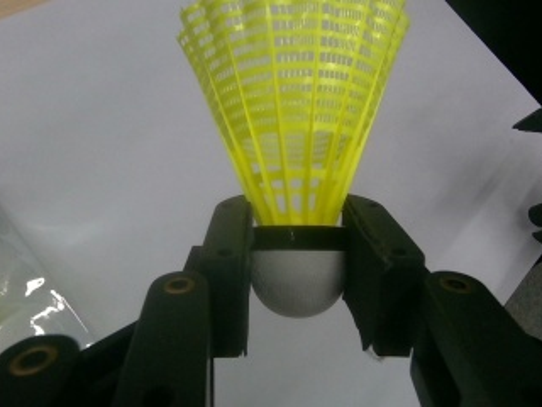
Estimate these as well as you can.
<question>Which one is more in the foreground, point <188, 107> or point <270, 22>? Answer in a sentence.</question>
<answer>The nearer to the camera, of point <188, 107> and point <270, 22>, is point <270, 22>.</answer>
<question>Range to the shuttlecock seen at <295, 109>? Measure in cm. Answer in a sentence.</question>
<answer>From the look of it, the shuttlecock seen at <295, 109> is 9.0 centimeters from the camera.</answer>
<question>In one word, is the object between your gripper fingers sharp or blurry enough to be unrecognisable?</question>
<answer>Sharp</answer>
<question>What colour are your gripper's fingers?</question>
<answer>My gripper's fingers are black.</answer>
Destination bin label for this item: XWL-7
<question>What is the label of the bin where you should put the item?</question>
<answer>The item should go in the bin labelled XWL-7.</answer>
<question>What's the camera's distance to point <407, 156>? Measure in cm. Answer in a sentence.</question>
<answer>The camera sees point <407, 156> at a depth of 39.7 centimeters.</answer>
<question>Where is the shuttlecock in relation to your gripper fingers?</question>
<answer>The shuttlecock is held between my two gripper fingers.</answer>
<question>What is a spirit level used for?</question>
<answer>A spirit level is used to check whether a surface is perfectly horizontal or vertical.</answer>
